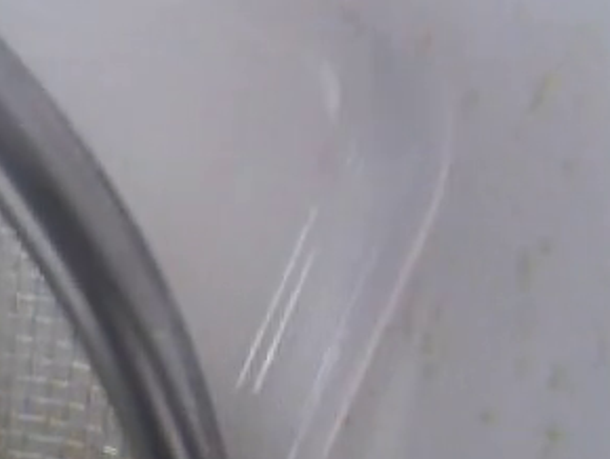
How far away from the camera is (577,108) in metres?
0.171

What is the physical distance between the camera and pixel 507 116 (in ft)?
0.561

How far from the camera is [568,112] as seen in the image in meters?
0.171

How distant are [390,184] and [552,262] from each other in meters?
0.029

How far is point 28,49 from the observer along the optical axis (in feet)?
0.554

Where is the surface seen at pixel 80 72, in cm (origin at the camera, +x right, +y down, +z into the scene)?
(-3.7, -2.6, 17.0)

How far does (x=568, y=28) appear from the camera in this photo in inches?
6.65

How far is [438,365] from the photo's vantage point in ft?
0.577

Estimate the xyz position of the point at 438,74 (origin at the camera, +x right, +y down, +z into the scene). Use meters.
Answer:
(0.021, -0.024, 0.170)

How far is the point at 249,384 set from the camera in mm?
176

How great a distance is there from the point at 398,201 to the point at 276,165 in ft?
0.068

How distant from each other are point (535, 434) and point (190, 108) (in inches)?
3.11

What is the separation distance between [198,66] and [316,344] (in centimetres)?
5.0

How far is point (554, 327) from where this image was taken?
17.5 cm

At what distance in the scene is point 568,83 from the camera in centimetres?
17.0

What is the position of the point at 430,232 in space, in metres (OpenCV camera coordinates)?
(0.020, 0.001, 0.173)

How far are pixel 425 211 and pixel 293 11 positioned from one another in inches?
1.52

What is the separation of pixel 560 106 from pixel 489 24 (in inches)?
0.68
